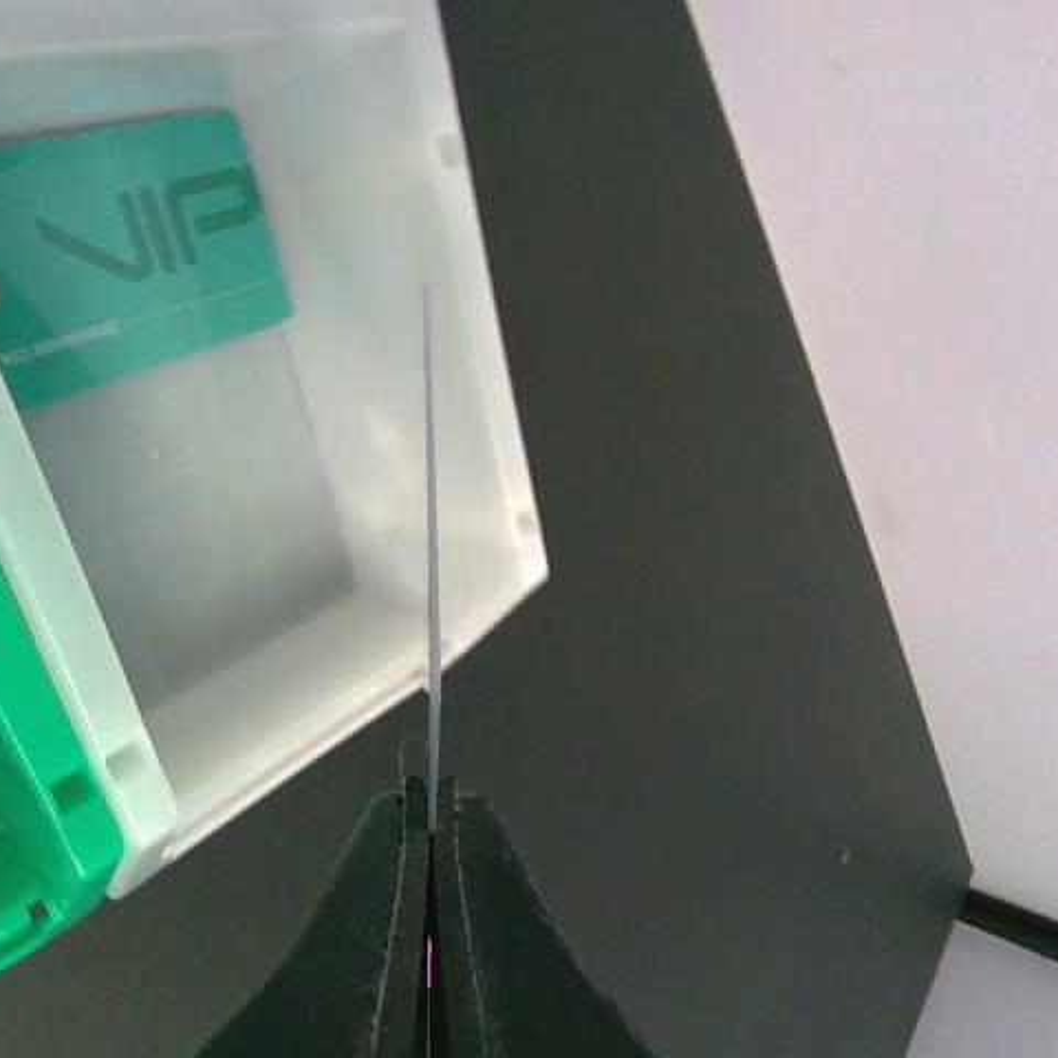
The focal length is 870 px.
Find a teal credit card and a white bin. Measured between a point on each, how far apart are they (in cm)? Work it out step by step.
Teal credit card: at (111, 247), depth ≈ 20.0 cm
White bin: at (206, 519), depth ≈ 24.4 cm
Difference across the image ≈ 6.3 cm
Depth difference = 24.4 - 20.0 = 4.4 cm
Distance = √(difference across the image² + depth difference²) = √(6.3² + 4.4²) = 7.7 cm
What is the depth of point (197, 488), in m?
0.24
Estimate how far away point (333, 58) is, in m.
0.18
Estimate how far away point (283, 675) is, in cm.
24.5
